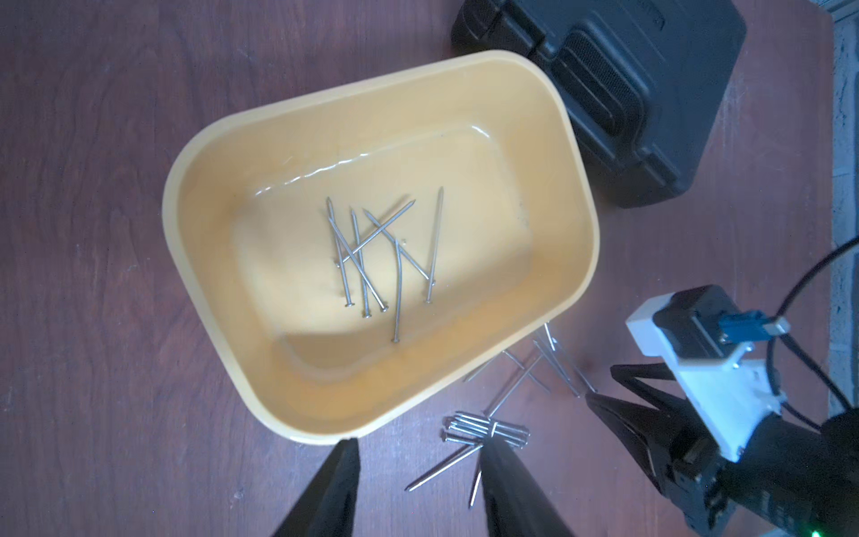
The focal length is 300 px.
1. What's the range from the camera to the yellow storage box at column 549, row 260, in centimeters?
25 centimeters
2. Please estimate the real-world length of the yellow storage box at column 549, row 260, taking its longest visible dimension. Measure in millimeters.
246 millimeters
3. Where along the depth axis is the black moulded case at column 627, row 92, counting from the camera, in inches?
9 inches
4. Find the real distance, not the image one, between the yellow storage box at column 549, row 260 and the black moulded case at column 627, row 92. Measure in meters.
0.14 meters
